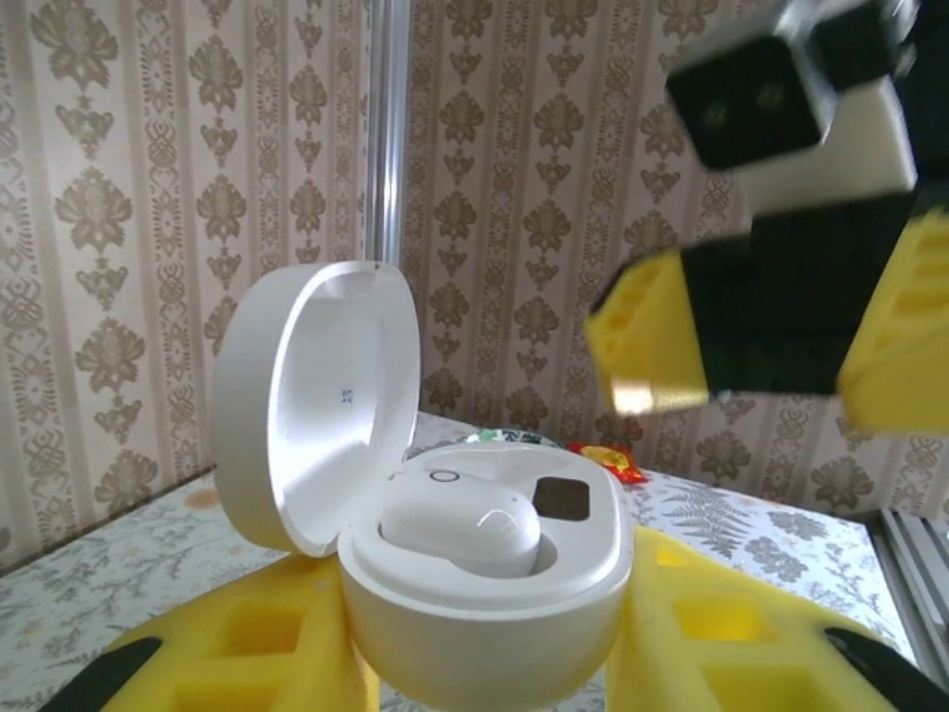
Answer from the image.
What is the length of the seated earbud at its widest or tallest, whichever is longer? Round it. 2 centimetres
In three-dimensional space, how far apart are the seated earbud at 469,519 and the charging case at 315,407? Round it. 3 centimetres
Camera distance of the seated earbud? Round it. 7 centimetres
